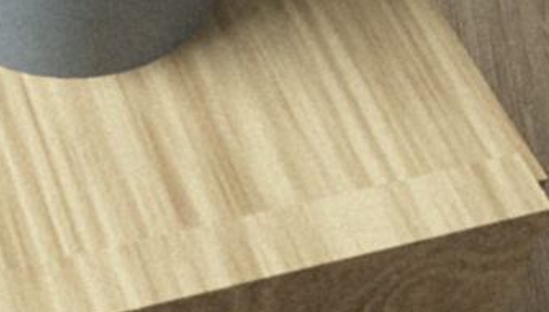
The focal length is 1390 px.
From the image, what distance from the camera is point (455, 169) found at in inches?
13.64

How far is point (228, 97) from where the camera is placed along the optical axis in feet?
1.156

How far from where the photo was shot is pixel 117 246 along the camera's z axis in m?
0.319

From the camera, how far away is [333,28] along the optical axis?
1.222 feet
